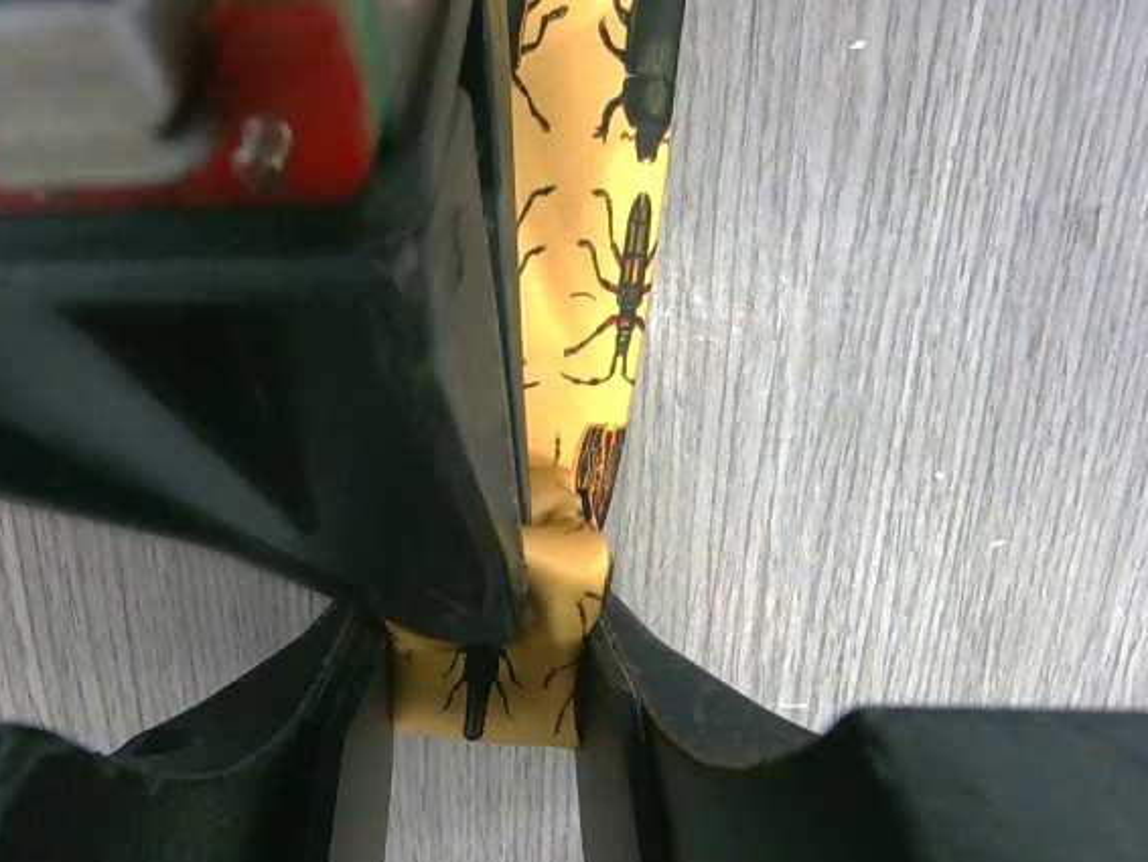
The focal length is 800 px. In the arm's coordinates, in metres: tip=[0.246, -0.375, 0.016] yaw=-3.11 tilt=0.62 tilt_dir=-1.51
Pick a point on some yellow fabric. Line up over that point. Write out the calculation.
Yellow fabric: pixel (583, 171)
Spot straight below the gripper: (483, 588)
Gap right in the picture ≈ 0.014 m
Gap up in the picture ≈ 0.071 m
Picture right, in the arm's axes = (cos(yaw), sin(yaw)) = (cos(-3.11), sin(-3.11)) = (-1.000, -0.032)
Picture up, in the arm's axes = (-sin(yaw), cos(yaw)) = (0.032, -1.000)
Move = gap right × picture right + gap up × picture up = 0.014 × (-1.000, -0.032) + 0.071 × (0.032, -1.000) = (-0.012, -0.071) m
New position = tip + move = (0.246, -0.375) + (-0.012, -0.071) = (0.234, -0.446) m
Length of the move = √((-0.012)² + (-0.071)²) = 0.072 m
Lined up already (within 0.02 m)? 0.072 ≥ 0.02, so no
